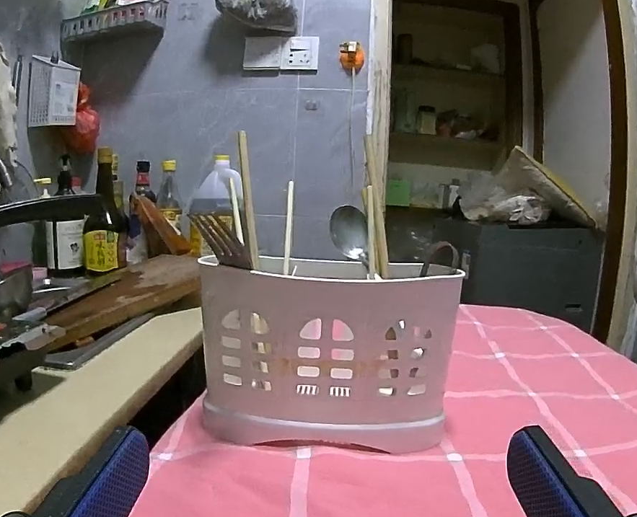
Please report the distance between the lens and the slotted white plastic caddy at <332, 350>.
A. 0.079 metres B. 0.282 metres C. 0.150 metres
B
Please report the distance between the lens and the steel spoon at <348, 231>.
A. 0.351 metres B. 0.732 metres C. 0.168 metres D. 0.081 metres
A
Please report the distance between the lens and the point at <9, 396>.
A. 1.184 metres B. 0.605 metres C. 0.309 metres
C
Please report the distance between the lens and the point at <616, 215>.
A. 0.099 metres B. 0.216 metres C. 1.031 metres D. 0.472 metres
C
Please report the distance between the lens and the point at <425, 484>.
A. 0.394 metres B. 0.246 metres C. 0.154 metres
B
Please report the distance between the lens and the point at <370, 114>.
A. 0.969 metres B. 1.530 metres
A
